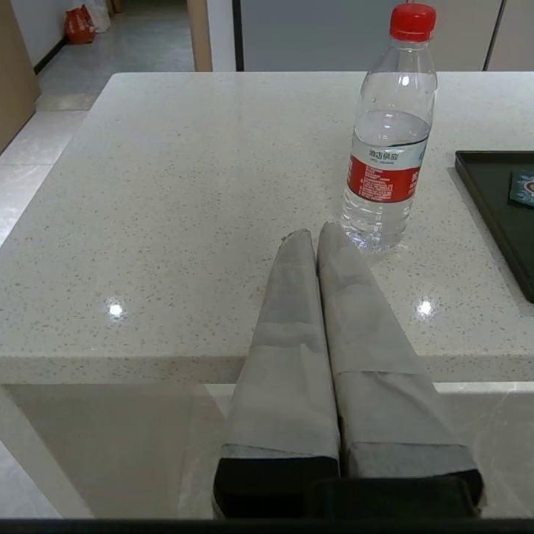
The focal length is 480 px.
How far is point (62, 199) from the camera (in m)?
0.537
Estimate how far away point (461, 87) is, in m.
0.740
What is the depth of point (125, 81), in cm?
76.3
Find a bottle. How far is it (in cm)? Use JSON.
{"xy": [400, 84], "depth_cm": 37.0}
